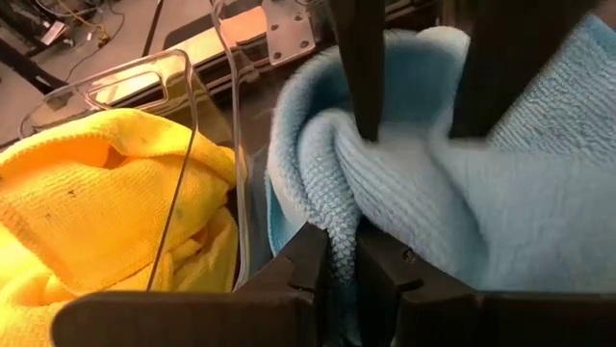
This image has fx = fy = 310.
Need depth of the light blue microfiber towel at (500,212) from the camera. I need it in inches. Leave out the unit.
3.6
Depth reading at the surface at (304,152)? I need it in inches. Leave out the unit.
3.8
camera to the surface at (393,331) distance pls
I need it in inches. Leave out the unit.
2.5
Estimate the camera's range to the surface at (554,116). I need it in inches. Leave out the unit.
3.8
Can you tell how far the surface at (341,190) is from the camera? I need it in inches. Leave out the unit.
3.5
